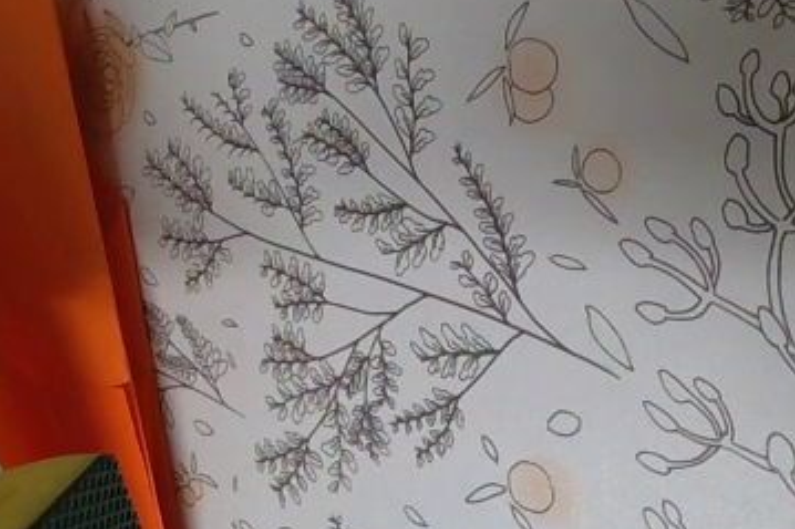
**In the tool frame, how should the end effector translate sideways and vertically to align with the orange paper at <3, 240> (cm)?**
It's 12.5cm left and 3.7cm down in the gripper's frame.

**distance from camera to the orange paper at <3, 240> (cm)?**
21.5cm, roughly.

